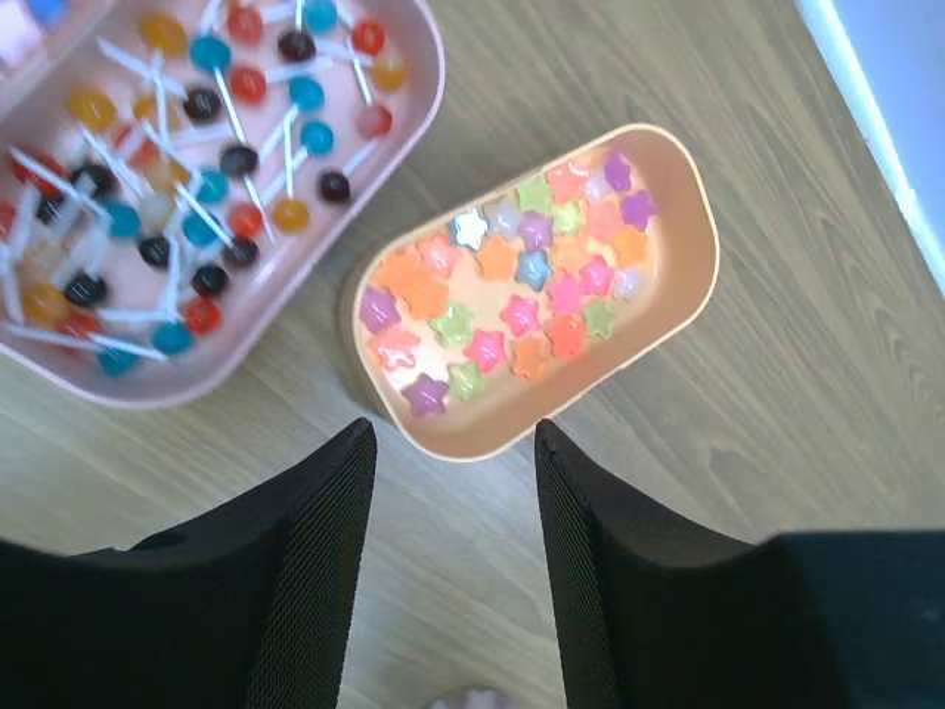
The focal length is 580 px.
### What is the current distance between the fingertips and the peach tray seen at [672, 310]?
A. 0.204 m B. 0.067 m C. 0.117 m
A

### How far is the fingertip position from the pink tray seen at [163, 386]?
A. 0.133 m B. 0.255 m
A

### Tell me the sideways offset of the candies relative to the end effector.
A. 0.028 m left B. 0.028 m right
B

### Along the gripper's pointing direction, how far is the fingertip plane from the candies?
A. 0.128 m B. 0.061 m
A

